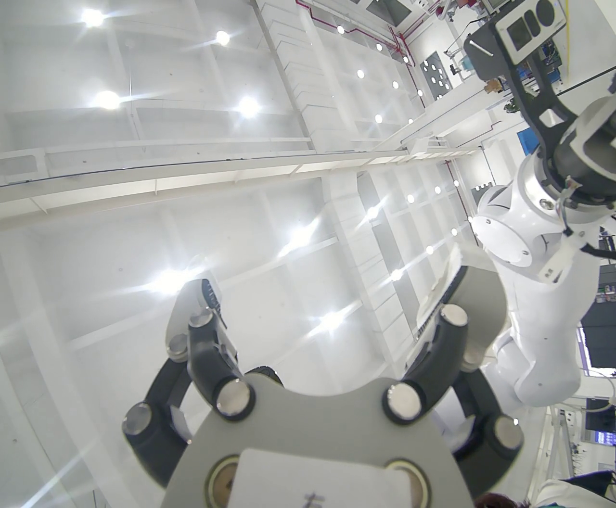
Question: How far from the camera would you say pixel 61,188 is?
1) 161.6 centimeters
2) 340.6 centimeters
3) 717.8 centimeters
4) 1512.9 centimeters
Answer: 1

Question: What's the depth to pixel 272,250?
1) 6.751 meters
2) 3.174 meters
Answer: 2

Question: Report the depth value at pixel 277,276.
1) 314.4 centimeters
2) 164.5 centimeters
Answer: 1

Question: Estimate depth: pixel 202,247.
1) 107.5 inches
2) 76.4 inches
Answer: 1

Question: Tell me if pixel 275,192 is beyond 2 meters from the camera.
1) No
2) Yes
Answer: 2

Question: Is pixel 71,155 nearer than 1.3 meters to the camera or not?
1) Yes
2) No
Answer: 2

